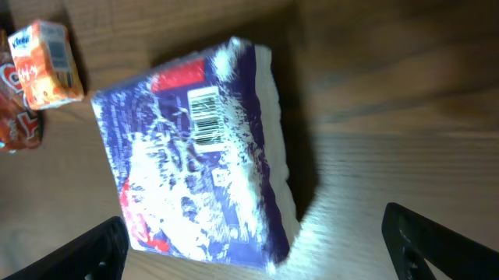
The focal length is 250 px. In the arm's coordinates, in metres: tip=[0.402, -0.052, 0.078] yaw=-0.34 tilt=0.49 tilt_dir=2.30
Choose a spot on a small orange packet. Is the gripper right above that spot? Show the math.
Small orange packet: at (39, 43)
Where the gripper would land: (302, 167)
Error right in the picture ≈ -0.238 m
Error up in the picture ≈ 0.093 m
Picture right, in the arm's axes = (cos(yaw), sin(yaw)) = (cos(-0.34), sin(-0.34)) = (0.943, -0.333)
Picture up, in the arm's axes = (-sin(yaw), cos(yaw)) = (0.333, 0.943)
Move = error right · picture right + error up · picture up = -0.238 · (0.943, -0.333) + 0.093 · (0.333, 0.943) = (-0.193, 0.167) m
Target = tip + move = (0.402, -0.052) + (-0.193, 0.167) = (0.209, 0.115) m
Length of the move = √((-0.193)² + 0.167²) = 0.255 m
Lined up (within 0.02 m)? 0.255 ≥ 0.02, so no
